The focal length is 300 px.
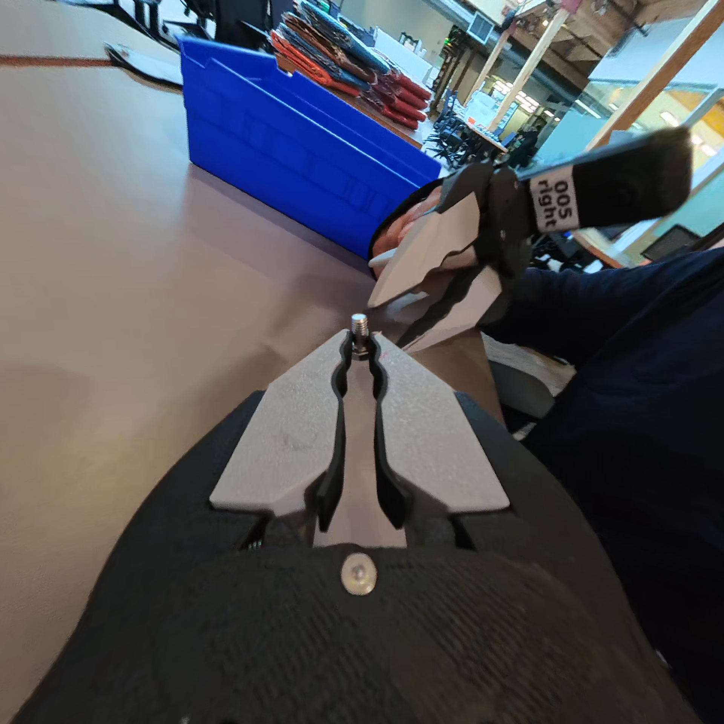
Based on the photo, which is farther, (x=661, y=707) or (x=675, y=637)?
(x=675, y=637)

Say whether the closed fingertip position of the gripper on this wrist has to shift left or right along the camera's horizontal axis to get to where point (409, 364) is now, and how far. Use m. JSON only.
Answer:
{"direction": "right", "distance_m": 0.017}

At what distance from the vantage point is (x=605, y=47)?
4.927m

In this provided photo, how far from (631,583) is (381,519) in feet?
0.668

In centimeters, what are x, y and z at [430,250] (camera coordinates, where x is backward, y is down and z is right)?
(-15.8, -5.8, 3.5)

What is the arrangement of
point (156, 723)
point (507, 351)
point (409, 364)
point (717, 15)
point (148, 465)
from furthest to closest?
point (717, 15) → point (507, 351) → point (148, 465) → point (409, 364) → point (156, 723)

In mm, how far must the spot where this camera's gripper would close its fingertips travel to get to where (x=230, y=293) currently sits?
145

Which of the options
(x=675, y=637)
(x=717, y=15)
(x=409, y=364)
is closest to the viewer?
(x=409, y=364)

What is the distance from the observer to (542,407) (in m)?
0.471

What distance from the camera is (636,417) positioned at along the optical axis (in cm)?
26.3

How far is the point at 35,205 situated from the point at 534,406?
58.0cm

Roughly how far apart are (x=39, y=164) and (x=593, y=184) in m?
0.405

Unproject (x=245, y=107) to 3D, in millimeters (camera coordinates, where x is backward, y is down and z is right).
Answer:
(-293, -246, -112)

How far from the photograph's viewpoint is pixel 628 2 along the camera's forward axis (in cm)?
433.0

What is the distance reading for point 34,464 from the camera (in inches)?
5.12

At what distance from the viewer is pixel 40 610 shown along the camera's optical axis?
10.7cm

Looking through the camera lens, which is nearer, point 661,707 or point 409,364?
point 661,707

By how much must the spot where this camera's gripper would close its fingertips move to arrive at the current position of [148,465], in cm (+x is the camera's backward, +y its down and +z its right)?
(0.5, 6.5, -10.3)

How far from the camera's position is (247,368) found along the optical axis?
0.206m

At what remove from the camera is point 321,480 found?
69 mm

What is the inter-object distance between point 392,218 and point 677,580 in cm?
33.2

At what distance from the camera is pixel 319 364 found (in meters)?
0.107

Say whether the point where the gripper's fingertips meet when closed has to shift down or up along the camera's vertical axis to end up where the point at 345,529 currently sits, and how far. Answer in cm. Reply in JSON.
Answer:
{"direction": "down", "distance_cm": 10.7}

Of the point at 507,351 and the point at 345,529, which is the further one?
the point at 507,351

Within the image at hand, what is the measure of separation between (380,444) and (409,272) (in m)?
0.101

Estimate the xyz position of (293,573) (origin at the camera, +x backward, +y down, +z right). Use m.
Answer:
(-0.050, 0.035, -0.011)

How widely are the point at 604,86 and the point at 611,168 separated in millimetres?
7211
